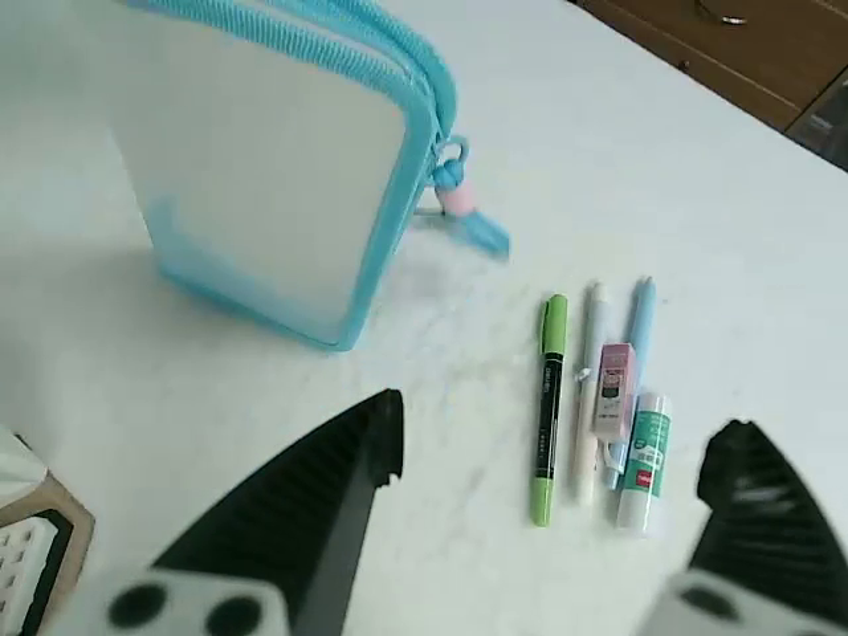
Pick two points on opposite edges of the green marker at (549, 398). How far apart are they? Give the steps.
True size ≈ 14.3 cm
Edges: (542, 526), (555, 296)
Size in the image = sqrt((555 - 542)^2 + (526 - 296)^2) = 230 px
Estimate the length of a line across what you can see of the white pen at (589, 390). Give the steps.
True size ≈ 14.6 cm
Edges: (581, 504), (598, 283)
Size in the image = sqrt((598 - 581)^2 + (504 - 283)^2) = 222 px
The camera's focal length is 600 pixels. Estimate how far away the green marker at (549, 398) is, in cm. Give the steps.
Depth = focal length * true size / size in the image = 600 * 14.3 / 230 = 37.3 cm
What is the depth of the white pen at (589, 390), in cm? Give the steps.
Depth = focal length * true size / size in the image = 600 * 14.6 / 222 = 39.5 cm
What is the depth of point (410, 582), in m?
0.321
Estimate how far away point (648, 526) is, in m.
0.347
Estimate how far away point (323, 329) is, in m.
0.352
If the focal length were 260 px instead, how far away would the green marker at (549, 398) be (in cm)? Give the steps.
Depth = focal length * true size / size in the image = 260 * 14.3 / 230 = 16.2 cm
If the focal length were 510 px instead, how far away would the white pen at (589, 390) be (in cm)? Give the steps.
Depth = focal length * true size / size in the image = 510 * 14.6 / 222 = 33.5 cm
